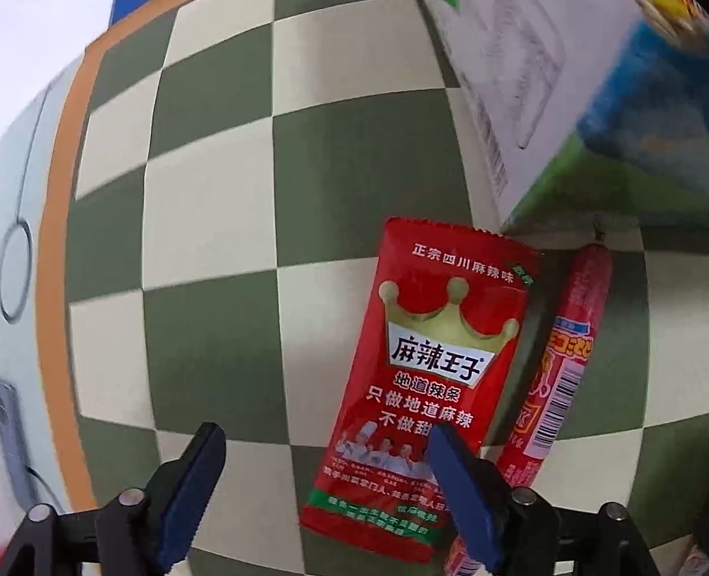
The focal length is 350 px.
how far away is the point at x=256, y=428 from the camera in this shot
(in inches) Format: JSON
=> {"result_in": 5.3}
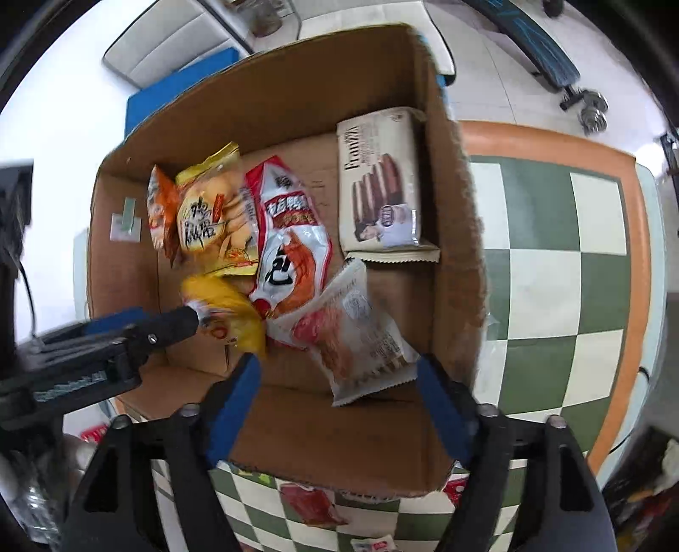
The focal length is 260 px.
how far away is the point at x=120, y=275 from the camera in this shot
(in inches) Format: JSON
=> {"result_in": 8.6}
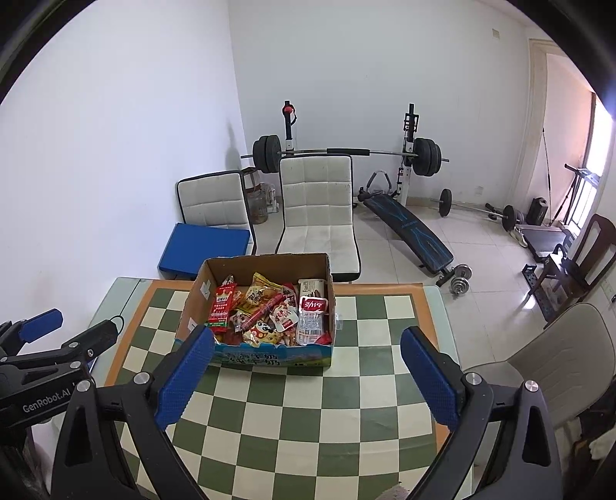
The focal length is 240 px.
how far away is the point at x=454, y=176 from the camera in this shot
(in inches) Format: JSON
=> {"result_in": 78.6}
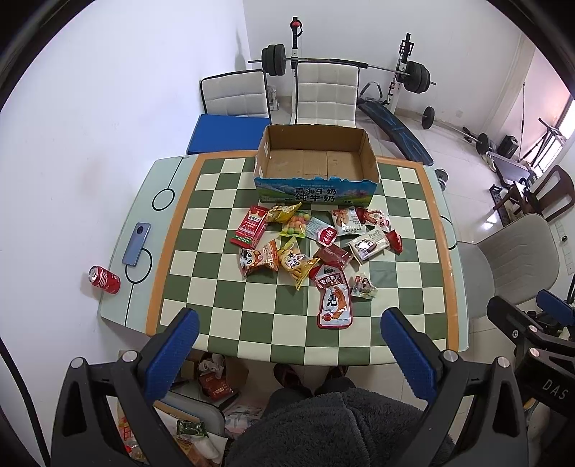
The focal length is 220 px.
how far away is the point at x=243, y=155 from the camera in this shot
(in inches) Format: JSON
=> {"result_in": 29.0}
